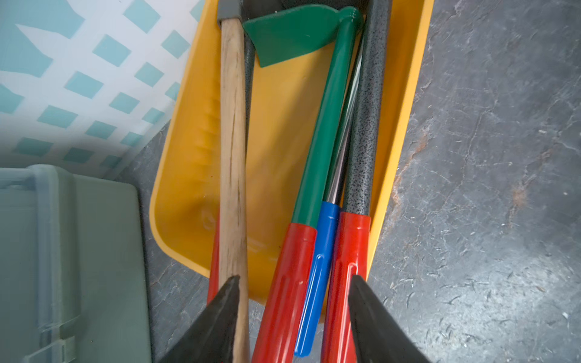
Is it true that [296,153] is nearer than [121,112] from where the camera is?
Yes

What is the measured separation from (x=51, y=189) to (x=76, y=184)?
2.5 centimetres

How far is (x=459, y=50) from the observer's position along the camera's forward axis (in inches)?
9.14

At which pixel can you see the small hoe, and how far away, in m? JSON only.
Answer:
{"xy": [326, 125], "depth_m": 0.184}

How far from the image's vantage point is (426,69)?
23.9 centimetres

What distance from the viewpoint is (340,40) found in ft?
0.695

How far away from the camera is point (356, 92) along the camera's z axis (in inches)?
7.45

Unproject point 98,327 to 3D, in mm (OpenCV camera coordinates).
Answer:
(-223, 162, 233)

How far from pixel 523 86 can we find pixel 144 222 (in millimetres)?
521

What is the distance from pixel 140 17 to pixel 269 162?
0.793 feet

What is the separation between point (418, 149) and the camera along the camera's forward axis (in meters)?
0.232

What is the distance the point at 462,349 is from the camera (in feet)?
0.661

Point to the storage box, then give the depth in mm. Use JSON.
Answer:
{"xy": [185, 175], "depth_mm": 256}

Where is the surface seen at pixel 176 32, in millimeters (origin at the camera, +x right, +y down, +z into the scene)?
(-169, -200, 298)

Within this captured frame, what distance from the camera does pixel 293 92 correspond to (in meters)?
0.278

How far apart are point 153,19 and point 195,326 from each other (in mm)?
356

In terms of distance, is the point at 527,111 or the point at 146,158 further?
the point at 146,158

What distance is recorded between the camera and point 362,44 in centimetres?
19.6

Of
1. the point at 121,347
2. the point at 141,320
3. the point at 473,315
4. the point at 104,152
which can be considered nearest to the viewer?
the point at 473,315
